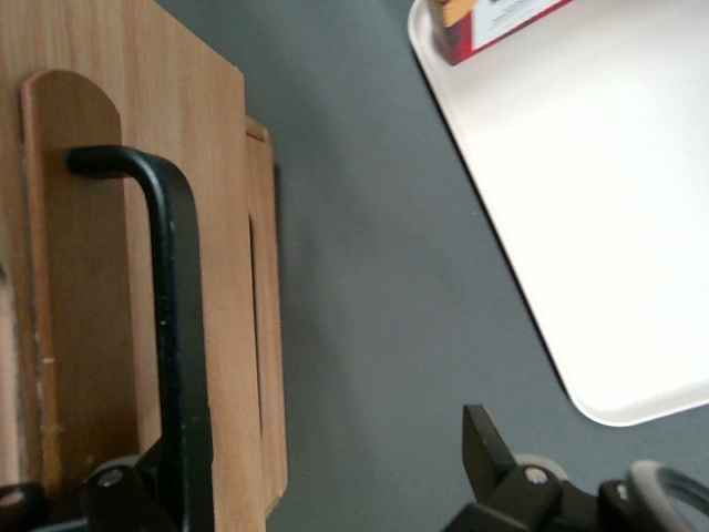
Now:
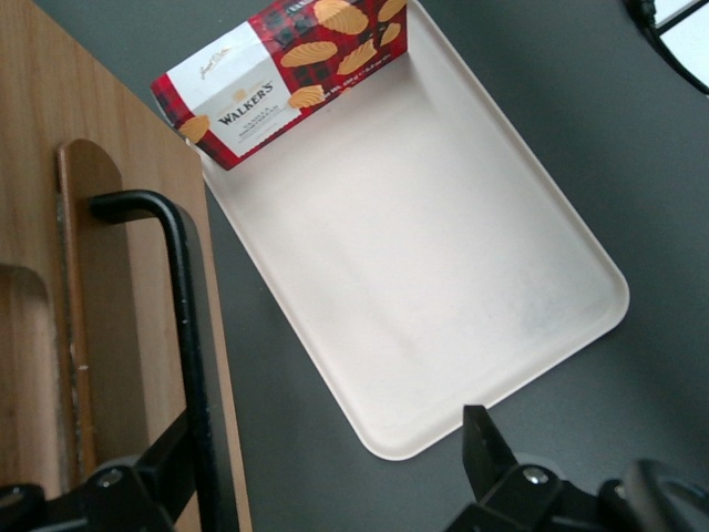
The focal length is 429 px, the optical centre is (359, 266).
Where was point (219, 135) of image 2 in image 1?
[475, 19]
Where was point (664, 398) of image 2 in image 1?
out of view
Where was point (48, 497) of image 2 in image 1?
on the gripper
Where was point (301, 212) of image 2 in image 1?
[539, 128]
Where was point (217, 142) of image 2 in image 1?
[468, 27]
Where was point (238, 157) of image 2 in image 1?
[472, 51]
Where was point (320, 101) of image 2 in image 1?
out of view
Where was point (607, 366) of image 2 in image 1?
out of view
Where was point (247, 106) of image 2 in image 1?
out of view
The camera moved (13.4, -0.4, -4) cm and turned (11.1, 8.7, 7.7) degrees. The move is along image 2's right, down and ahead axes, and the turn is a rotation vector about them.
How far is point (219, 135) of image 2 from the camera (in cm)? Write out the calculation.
Same point in image 1: (475, 19)
Lens distortion: small
With the camera's turn undone = (475, 19) rotated by (-11.1, -8.7, -7.7) degrees = (376, 116)
Shift in x = 376 - 219 = 157 px
Pixels from centre = 376 - 359 = 17 px
Depth = (focal length * move right - pixels from centre * move ahead) / shift = (429 * 13.4 - 17 * (-4)) / 157 = (5748.6 - (-68)) / 157 = 5816.6 / 157 = 37.0 cm
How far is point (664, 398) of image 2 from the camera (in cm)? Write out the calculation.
Same point in image 1: out of view, so can't triangulate
Depth by eye ≈ 36.7 cm
